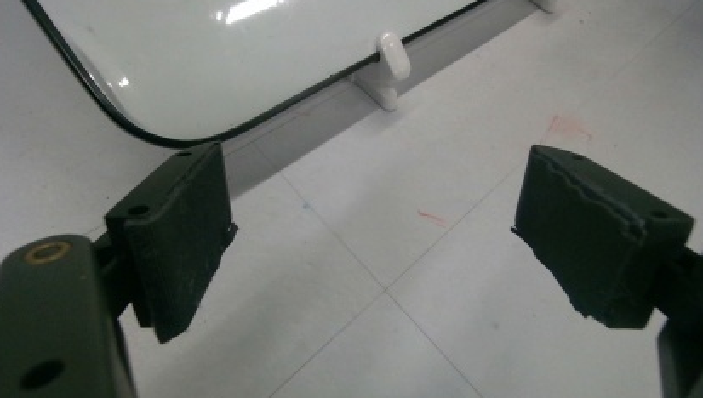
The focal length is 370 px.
**Which is nearest the camera out of the board at 249,53 and the spot at pixel 584,113?**
The board at 249,53

**how far away is the spot at pixel 342,307 from the camera in this shot**
Roughly 14.6 cm

**If you measured straight from the board at 249,53 to the spot at pixel 540,376 with a ruler, what would you get?**
Roughly 17.0 cm

